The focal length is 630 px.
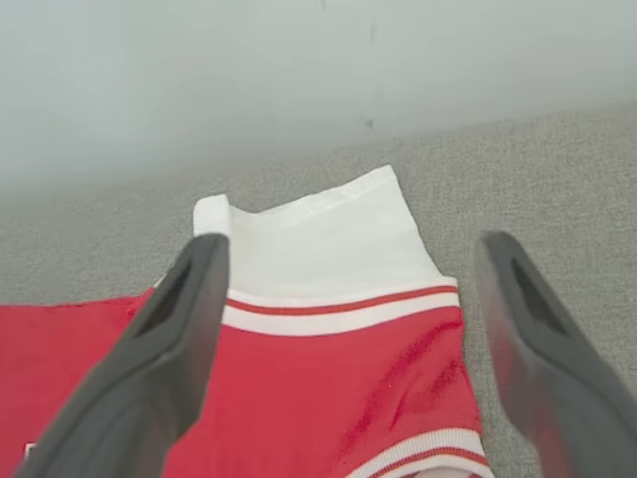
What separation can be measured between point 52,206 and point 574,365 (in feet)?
1.517

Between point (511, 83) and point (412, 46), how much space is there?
0.090 metres

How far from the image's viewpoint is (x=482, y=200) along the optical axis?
0.318 m

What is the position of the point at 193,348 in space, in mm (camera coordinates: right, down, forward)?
(-17, 15, 89)

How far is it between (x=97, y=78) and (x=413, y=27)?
0.291m

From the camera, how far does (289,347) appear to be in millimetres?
281

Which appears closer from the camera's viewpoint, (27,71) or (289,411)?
(289,411)

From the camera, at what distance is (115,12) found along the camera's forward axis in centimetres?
51.7

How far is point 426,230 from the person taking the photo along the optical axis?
315mm

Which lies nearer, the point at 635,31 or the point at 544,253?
the point at 544,253

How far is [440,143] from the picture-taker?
380 mm

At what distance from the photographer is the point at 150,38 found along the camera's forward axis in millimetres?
531

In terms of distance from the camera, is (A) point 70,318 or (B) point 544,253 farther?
(A) point 70,318

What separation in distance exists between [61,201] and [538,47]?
1.268ft

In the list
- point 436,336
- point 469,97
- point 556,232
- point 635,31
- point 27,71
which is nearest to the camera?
point 436,336

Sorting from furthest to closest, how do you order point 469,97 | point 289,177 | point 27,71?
1. point 27,71
2. point 469,97
3. point 289,177

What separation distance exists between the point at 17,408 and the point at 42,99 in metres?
0.378

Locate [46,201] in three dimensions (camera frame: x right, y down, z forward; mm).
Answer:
(-205, -29, 490)

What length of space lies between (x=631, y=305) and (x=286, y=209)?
0.625 feet

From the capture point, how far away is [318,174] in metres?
0.392

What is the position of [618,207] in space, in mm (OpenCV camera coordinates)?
(141, -14, 284)

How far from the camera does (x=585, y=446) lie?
70 mm

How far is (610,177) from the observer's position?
301 millimetres
